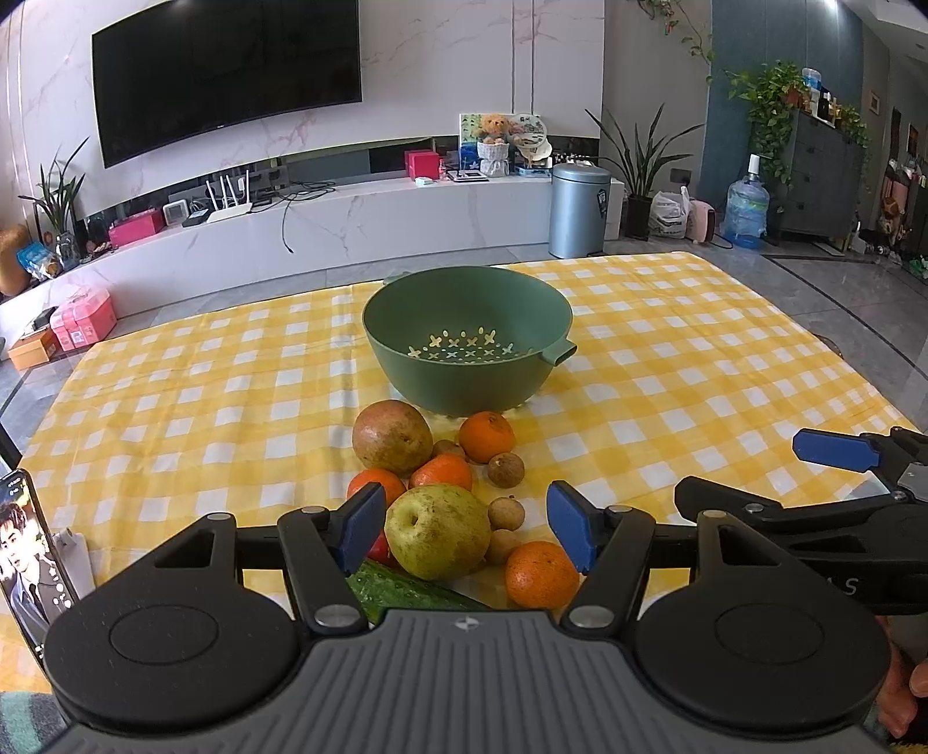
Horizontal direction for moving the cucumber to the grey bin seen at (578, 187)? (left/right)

right

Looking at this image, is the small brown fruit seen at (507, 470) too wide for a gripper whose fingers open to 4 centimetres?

nope

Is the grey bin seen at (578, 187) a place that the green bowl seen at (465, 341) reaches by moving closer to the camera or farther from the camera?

farther

